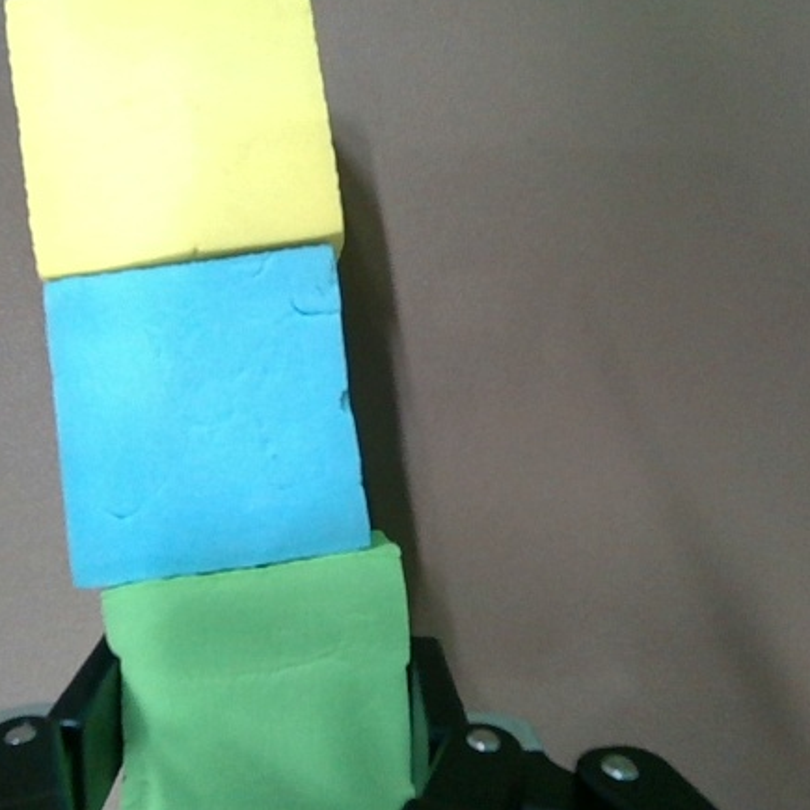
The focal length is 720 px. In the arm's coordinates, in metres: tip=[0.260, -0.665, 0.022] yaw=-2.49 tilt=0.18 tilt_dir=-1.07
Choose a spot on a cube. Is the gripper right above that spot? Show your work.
Cube: pixel (259, 710)
Spot straight below the gripper: (271, 692)
Offset right in the picture: about -0.001 m
Offset up in the picture: about 0.005 m (as if seen from straight overhead; perspective puts the point's pixel below the landing spot)
Picture right, in the arm's axes = (cos(yaw), sin(yaw)) = (cos(-2.49), sin(-2.49)) = (-0.795, -0.606)
Picture up, in the arm's axes = (-sin(yaw), cos(yaw)) = (0.606, -0.795)
Move = offset right * picture right + offset up * picture up = -0.001 * (-0.795, -0.606) + 0.005 * (0.606, -0.795) = (0.004, -0.003) m
Goal = tip + move = (0.260, -0.665) + (0.004, -0.003) = (0.264, -0.668) m
Length of the move = sqrt(0.004^2 + (-0.003)^2) = 0.005 m
Lined up (within 0.02 m)? 0.005 < 0.02, so yes
